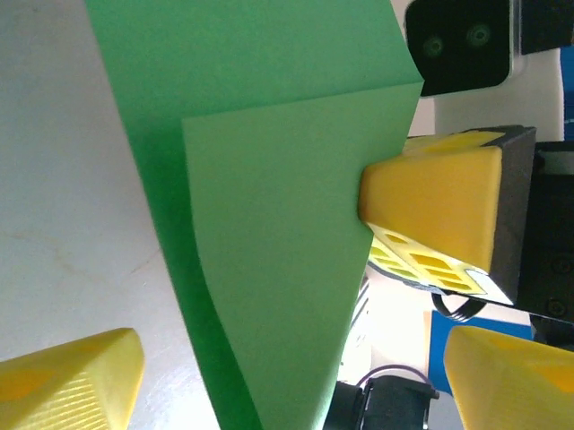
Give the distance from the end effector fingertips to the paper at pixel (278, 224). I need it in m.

Around 0.037 m to the paper at pixel (278, 224).

